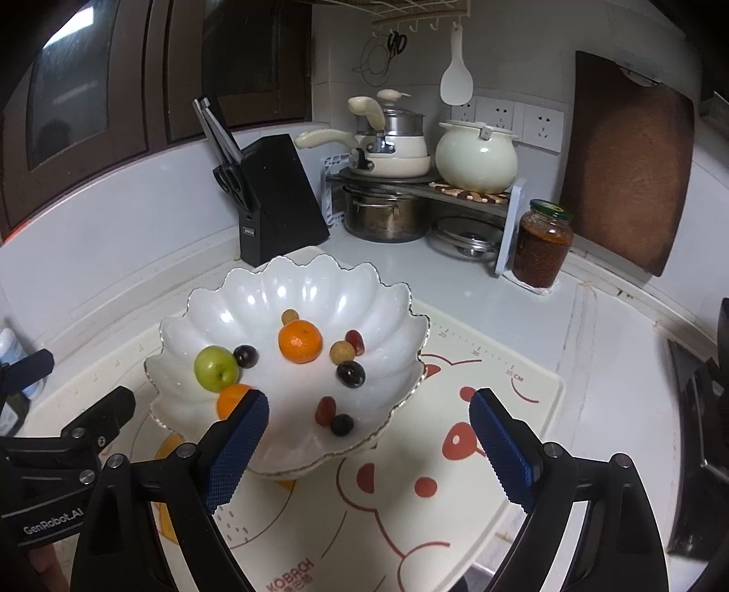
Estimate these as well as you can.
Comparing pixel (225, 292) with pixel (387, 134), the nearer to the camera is pixel (225, 292).
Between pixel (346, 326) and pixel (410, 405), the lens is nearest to pixel (410, 405).
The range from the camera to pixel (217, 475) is 2.5 inches.
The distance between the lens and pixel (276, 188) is 16.5 inches.
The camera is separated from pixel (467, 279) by 18.2 inches.
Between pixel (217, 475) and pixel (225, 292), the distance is 12.2 inches.
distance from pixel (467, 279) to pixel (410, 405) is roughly 10.9 inches
